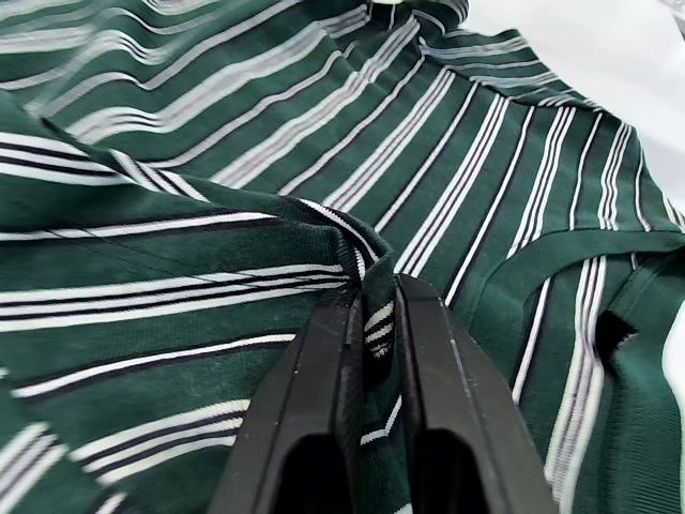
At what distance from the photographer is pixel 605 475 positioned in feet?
0.314

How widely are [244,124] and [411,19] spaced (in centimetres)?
14.9

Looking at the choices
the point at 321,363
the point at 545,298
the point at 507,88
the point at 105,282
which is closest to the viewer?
the point at 321,363

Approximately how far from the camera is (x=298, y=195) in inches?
5.34

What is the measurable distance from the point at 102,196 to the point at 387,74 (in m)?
0.172

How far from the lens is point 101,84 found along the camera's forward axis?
0.444 ft

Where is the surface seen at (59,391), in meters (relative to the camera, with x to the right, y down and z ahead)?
(-0.072, 0.029, 0.079)

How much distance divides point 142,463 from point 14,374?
39 mm

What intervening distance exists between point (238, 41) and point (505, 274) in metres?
0.169

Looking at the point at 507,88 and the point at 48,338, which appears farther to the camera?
the point at 507,88

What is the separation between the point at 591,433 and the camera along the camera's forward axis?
10.2 centimetres

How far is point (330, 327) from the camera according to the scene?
7.2 centimetres

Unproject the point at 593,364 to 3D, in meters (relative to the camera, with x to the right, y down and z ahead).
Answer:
(0.086, 0.032, 0.115)

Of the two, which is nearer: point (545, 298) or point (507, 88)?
point (545, 298)

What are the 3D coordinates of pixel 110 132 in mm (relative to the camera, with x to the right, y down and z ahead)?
(-95, -56, 128)

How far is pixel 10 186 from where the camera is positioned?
0.085 m

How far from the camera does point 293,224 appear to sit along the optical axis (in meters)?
0.098

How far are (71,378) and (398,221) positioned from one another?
0.116 meters

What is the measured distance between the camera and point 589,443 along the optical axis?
0.100 metres

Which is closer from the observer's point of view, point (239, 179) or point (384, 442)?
point (384, 442)

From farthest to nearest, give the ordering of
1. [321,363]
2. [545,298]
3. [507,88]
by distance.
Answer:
[507,88]
[545,298]
[321,363]

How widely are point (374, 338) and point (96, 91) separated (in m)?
0.153

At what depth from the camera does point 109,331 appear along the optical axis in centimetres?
8.5
